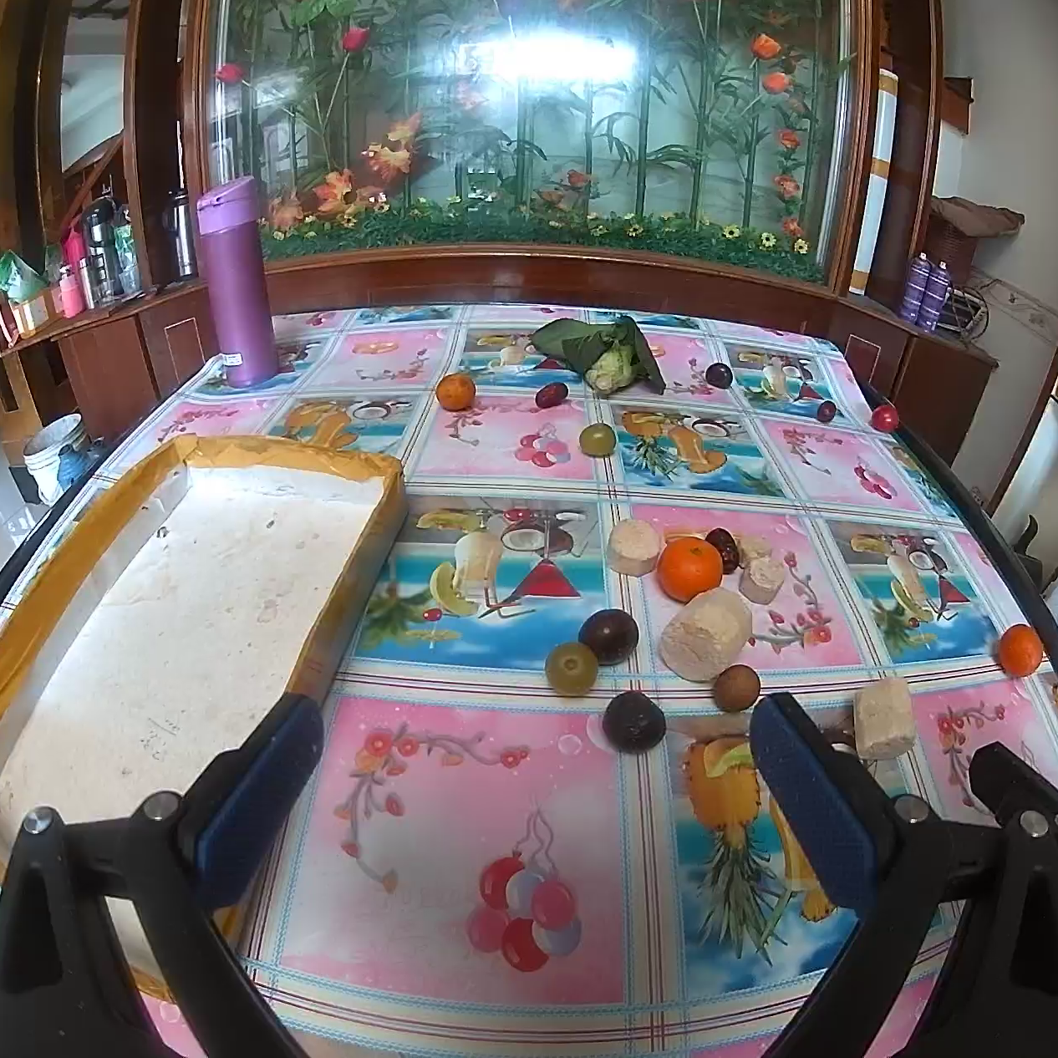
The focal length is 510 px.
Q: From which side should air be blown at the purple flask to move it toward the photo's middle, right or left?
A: Left
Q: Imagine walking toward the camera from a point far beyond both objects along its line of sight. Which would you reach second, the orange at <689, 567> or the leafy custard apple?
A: The orange
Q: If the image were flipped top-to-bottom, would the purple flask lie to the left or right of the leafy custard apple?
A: Left
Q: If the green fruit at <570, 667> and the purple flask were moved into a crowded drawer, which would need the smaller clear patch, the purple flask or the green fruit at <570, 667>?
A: The green fruit
